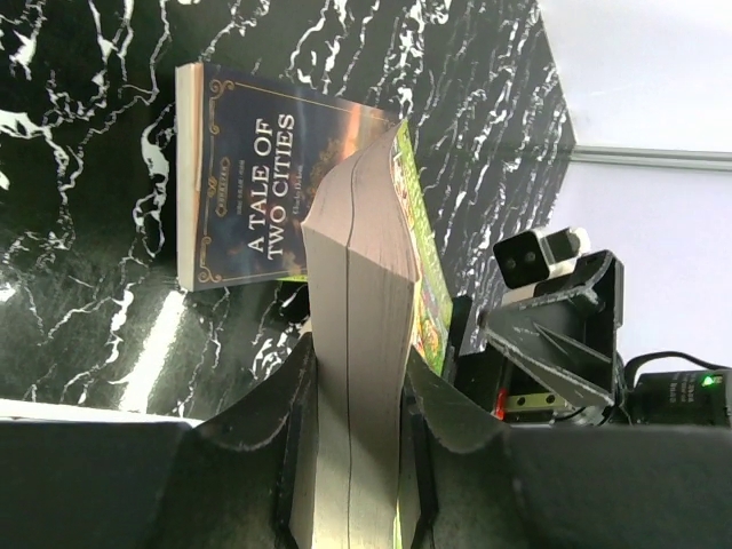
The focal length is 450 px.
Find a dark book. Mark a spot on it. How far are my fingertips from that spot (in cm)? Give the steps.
Where the fingertips would meet: pixel (361, 336), depth ≈ 14.9 cm
Dark book: pixel (260, 142), depth ≈ 31.1 cm
Forward = object depth − fingertip depth = 31.1 − 14.9 = 16.2 cm
Right of the fingertips ≈ -7.3 cm
Down from the fingertips ≈ -11.5 cm
Distance = √(forward² + right² + down²) = √(16.2² + (-7.3)² + (-11.5)²) = 21.2 cm
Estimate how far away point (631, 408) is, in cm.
29.1
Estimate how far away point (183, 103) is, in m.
0.278
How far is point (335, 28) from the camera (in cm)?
39.8
